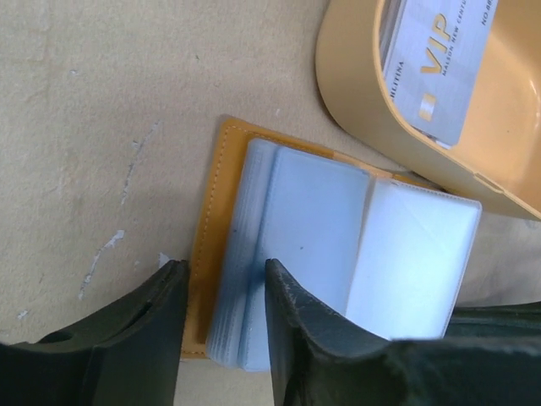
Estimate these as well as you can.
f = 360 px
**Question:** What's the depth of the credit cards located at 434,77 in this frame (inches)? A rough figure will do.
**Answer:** about 7 inches

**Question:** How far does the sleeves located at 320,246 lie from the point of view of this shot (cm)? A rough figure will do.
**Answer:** about 16 centimetres

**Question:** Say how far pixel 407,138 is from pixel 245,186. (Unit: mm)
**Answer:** about 68 millimetres

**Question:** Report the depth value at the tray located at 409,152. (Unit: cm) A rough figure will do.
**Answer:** about 17 centimetres

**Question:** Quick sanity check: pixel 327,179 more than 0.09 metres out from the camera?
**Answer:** yes

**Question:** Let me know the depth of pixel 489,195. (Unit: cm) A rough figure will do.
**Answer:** about 19 centimetres

